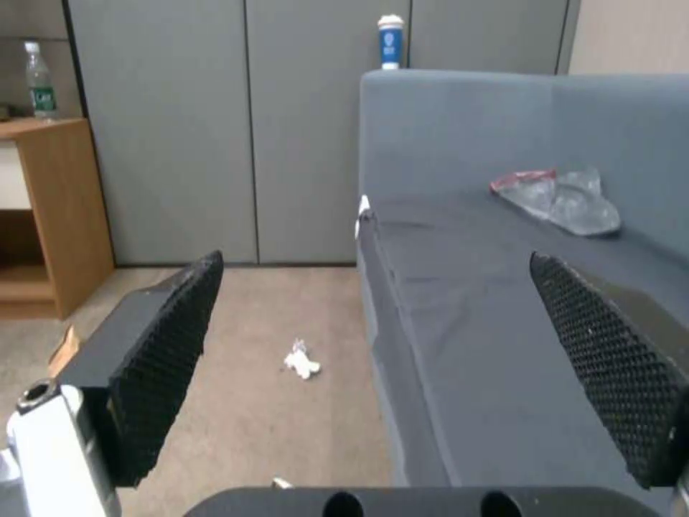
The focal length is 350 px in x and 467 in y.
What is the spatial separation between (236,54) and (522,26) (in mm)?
1012

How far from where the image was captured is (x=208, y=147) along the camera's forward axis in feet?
4.351

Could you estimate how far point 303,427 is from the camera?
2.643 feet

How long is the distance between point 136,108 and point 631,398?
1.514 meters

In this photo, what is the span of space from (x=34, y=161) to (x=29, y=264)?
436mm

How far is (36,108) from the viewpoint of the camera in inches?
44.95

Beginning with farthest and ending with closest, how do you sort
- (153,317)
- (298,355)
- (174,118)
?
(174,118) → (298,355) → (153,317)

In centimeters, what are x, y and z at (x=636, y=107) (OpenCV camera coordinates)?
(71.8, -27.6, 85.3)

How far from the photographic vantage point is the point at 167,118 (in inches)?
50.63

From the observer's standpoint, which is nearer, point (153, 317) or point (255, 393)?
point (153, 317)

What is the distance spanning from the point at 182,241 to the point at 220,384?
708 mm

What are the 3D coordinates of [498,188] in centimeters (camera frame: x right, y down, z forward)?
(47.9, -16.0, 108.8)

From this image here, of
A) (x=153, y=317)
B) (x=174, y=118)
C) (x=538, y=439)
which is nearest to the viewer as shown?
(x=153, y=317)

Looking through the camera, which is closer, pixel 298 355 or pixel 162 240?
pixel 298 355

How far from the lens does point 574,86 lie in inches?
41.75

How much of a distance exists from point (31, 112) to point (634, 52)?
196.8 centimetres

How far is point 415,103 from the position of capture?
3.802 feet

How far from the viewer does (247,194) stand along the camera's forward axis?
139.1 cm

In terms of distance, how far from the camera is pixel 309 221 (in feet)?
4.723

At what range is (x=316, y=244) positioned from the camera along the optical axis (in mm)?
1475

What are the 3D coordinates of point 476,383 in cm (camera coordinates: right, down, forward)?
(15.6, 11.2, 41.1)

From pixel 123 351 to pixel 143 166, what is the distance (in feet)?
4.860
